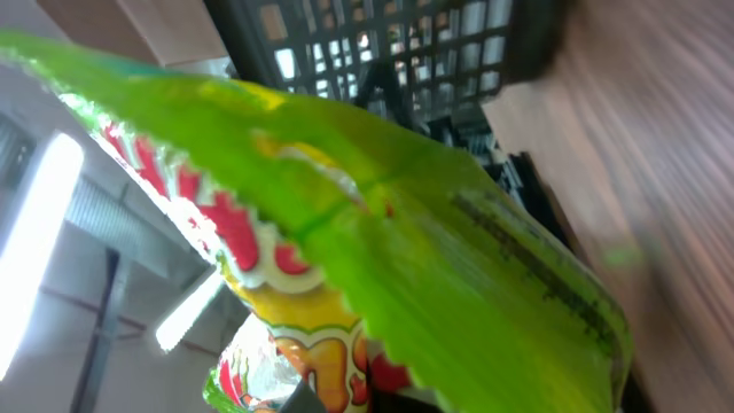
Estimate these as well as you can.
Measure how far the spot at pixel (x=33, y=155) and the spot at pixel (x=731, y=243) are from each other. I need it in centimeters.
Looks like 257.6 centimeters.

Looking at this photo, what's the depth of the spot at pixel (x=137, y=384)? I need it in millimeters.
2390 millimeters from the camera.

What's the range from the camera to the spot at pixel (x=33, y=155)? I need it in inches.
About 75.2 inches.

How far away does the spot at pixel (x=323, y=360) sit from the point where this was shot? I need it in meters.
That's 0.068 meters.

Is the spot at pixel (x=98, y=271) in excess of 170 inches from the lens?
no

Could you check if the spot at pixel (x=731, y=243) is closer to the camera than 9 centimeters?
no

